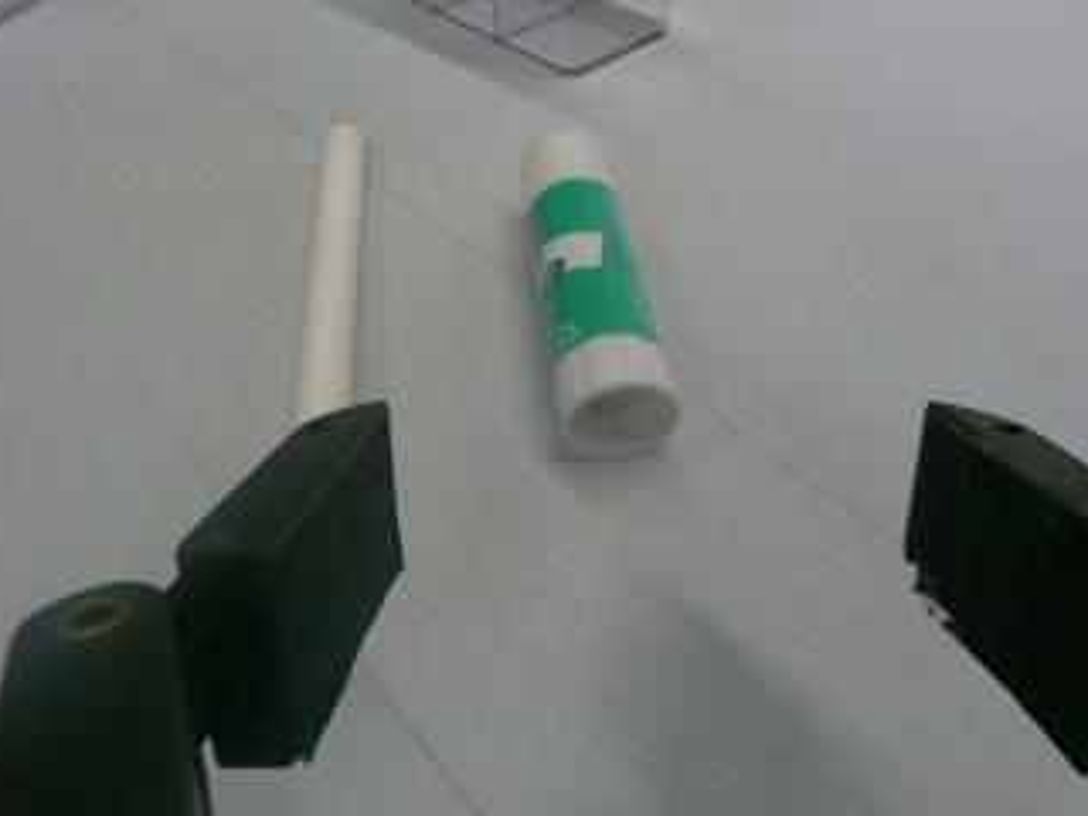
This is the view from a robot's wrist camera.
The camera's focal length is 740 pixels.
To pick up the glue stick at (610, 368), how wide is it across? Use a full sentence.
The estimated width of the glue stick at (610, 368) is 2.2cm.
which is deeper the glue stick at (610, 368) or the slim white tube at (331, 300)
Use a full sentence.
Of the glue stick at (610, 368) and the slim white tube at (331, 300), the one sitting further away is the slim white tube.
